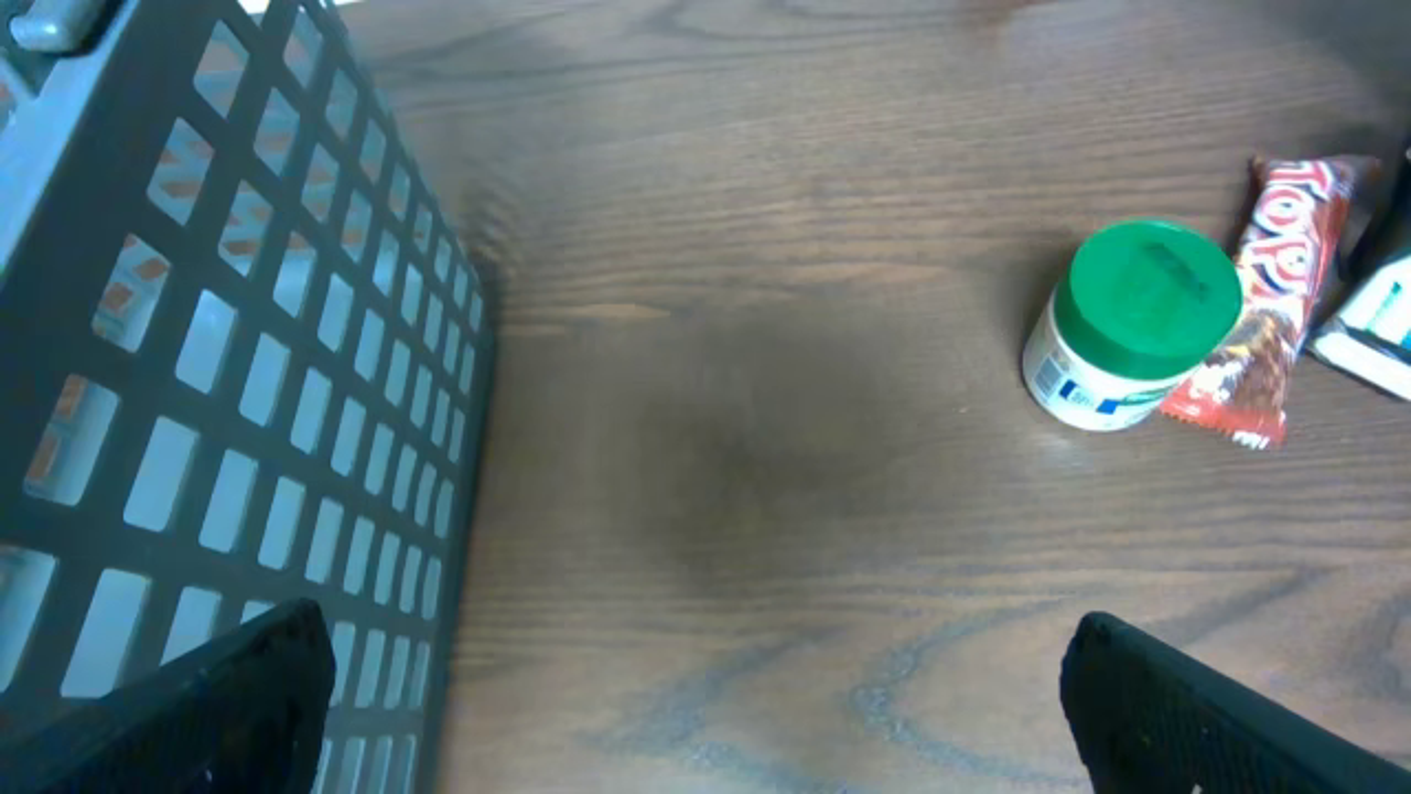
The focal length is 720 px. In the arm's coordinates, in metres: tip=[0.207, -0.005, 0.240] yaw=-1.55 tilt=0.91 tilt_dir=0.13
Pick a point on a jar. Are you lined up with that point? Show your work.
Jar: pixel (1138, 318)
Where the gripper would land if lowered vertically: (783, 716)
Error right in the image: about 0.151 m
Error up in the image: about 0.143 m
Image right, in the arm's axes = (cos(yaw), sin(yaw)) = (cos(-1.55), sin(-1.55)) = (0.021, -1.000)
Image up, in the arm's axes = (-sin(yaw), cos(yaw)) = (1.000, 0.021)
Move = error right * image right + error up * image up = 0.151 * (0.021, -1.000) + 0.143 * (1.000, 0.021) = (0.146, -0.148) m
New position = tip + move = (0.207, -0.005) + (0.146, -0.148) = (0.353, -0.153) m
Length of the move = sqrt(0.146^2 + (-0.148)^2) = 0.208 m
Lined up (within 0.02 m)? 0.208 >= 0.02, so no
